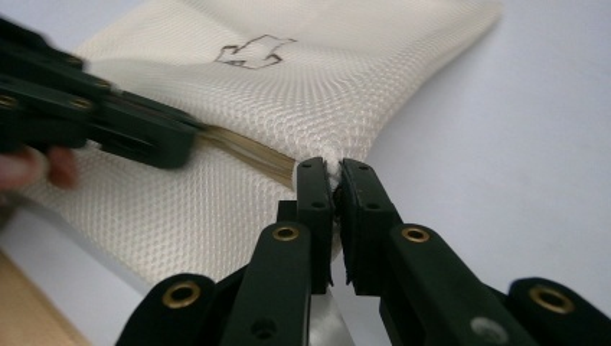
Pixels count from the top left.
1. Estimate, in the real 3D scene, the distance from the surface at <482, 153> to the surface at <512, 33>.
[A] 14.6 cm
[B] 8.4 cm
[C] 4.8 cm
[A] 14.6 cm
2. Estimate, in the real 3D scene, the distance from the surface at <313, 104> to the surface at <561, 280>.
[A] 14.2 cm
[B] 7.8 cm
[A] 14.2 cm
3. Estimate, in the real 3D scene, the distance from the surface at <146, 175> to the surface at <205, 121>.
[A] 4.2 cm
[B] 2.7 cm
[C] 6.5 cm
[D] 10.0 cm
[A] 4.2 cm
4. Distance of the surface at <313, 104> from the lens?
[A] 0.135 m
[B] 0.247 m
[A] 0.135 m
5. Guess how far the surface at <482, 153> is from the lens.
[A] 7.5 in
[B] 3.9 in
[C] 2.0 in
[A] 7.5 in
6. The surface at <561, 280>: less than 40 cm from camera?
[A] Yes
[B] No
[A] Yes
